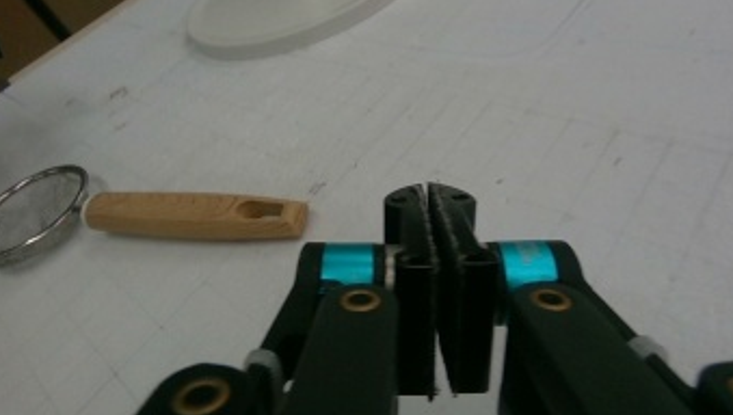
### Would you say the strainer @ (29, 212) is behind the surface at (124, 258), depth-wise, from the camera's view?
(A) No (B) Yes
B

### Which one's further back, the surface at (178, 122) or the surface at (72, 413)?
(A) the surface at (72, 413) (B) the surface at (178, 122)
B

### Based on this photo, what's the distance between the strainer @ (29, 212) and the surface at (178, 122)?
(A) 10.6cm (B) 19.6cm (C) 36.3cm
A

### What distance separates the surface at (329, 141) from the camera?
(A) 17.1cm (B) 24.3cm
B

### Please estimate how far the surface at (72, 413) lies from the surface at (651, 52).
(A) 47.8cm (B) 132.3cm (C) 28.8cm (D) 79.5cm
C

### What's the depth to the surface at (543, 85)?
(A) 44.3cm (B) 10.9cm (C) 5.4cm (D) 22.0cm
D

